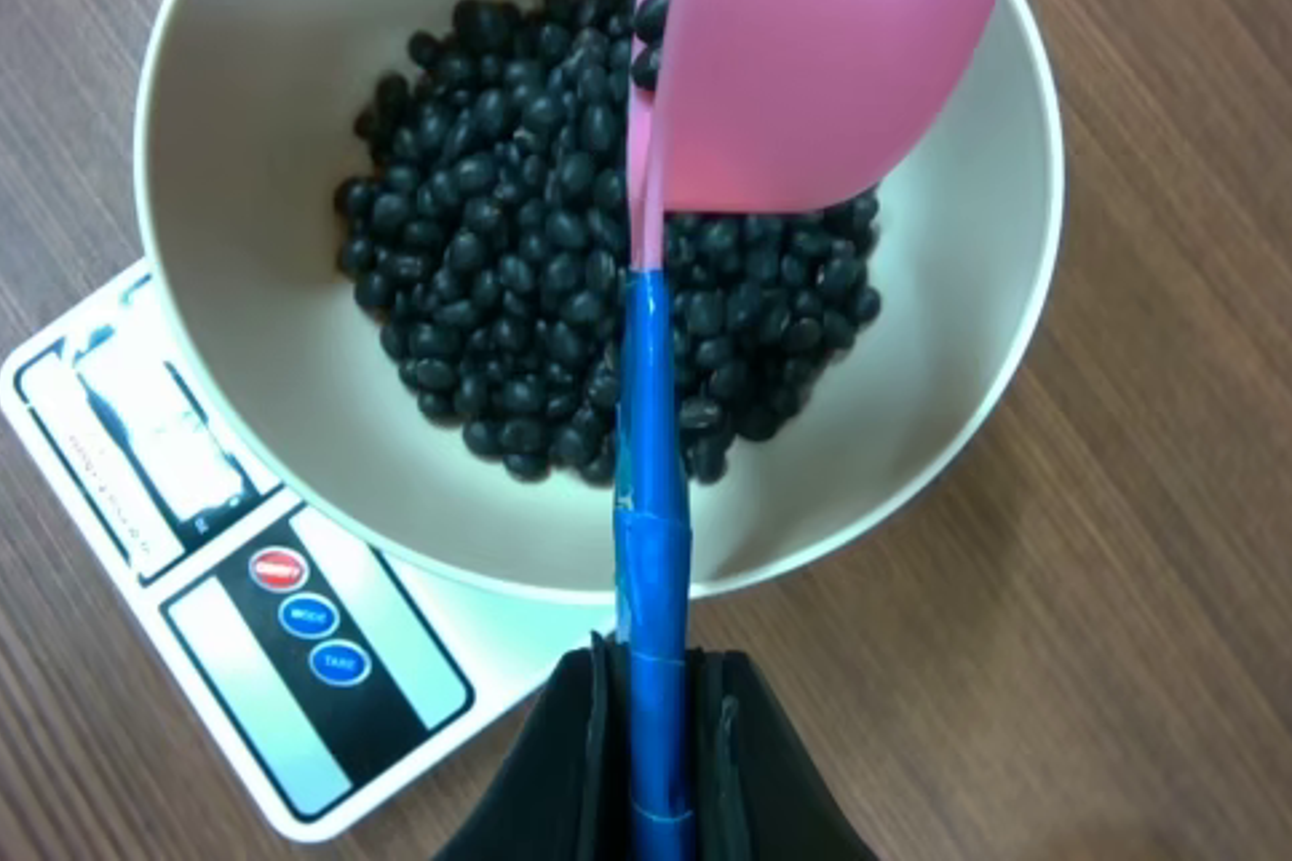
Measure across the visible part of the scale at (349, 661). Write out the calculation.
Physical size: about 15.2 cm
Edge pixels: (112, 280), (461, 744)
Apparent size = sqrt((461 - 112)^2 + (744 - 280)^2) = 581 px
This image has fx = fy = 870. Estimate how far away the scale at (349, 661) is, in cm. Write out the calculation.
Distance = focal length * physical size / apparent size = 870 * 15.2 / 581 = 22.8 cm
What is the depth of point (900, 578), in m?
0.25
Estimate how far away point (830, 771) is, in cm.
24.1
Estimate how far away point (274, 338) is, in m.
0.17
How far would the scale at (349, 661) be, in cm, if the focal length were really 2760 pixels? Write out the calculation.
Distance = focal length * physical size / apparent size = 2760 * 15.2 / 581 = 72.2 cm
